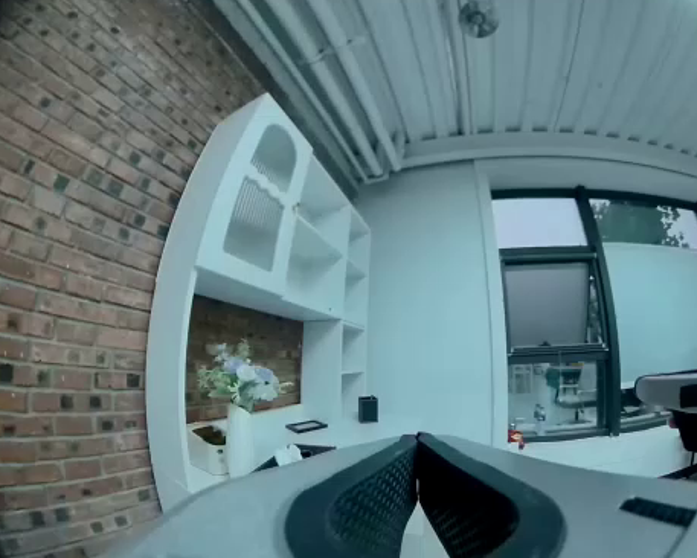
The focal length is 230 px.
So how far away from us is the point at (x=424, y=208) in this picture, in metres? 1.75
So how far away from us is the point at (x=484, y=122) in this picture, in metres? 1.58
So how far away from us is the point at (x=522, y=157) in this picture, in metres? 1.53
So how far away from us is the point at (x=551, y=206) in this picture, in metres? 1.59
